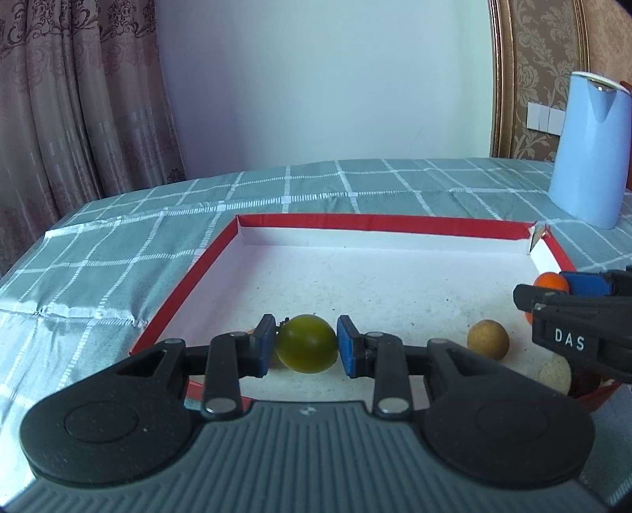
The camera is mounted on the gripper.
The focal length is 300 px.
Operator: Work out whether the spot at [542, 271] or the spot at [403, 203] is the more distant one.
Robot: spot at [403, 203]
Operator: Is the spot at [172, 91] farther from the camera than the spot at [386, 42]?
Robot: yes
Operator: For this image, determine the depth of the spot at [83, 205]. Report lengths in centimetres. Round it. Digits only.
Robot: 53
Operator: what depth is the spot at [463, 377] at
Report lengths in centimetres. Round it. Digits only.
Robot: 7
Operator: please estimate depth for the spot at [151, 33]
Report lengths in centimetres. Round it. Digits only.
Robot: 84
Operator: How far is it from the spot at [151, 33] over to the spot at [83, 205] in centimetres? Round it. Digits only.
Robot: 85
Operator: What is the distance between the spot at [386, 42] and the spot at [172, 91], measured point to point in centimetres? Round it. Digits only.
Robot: 85
